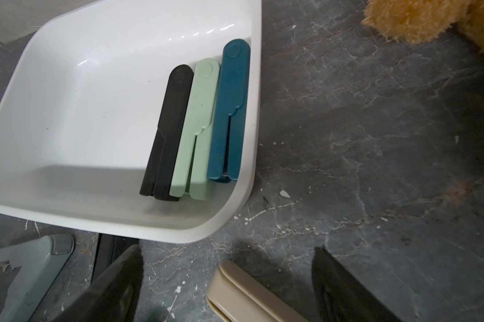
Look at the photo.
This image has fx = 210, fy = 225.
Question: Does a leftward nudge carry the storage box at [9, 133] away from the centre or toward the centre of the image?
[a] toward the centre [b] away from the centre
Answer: b

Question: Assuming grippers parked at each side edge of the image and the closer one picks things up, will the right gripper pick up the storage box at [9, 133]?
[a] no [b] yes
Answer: a

